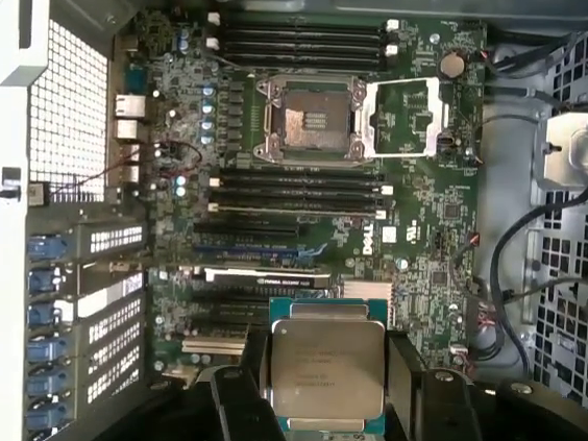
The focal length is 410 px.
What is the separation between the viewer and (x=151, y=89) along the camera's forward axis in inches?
13.92

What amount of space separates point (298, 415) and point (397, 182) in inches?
9.58

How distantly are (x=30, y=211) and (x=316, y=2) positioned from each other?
0.862ft

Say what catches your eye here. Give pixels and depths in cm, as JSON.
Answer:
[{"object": "thin square silvery cpu", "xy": [328, 372], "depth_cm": 15.5}]

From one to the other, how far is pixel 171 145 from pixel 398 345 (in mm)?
271

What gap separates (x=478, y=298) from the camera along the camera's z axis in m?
0.354

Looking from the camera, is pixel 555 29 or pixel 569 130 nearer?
pixel 569 130

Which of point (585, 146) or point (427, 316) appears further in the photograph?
point (427, 316)

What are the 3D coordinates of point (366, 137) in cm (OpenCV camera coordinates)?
(6.1, -7.0, 34.5)

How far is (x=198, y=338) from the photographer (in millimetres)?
356

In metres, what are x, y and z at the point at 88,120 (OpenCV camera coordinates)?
(-0.147, -0.072, 0.293)

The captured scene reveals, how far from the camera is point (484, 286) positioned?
1.202 ft

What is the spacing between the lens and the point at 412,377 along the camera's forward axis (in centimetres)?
12.1

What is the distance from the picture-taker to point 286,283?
0.954ft

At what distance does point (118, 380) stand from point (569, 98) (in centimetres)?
42.5

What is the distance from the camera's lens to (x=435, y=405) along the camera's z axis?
3.78 inches

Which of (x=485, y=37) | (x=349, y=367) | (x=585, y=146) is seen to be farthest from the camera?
(x=485, y=37)

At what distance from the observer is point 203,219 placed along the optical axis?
0.359 meters
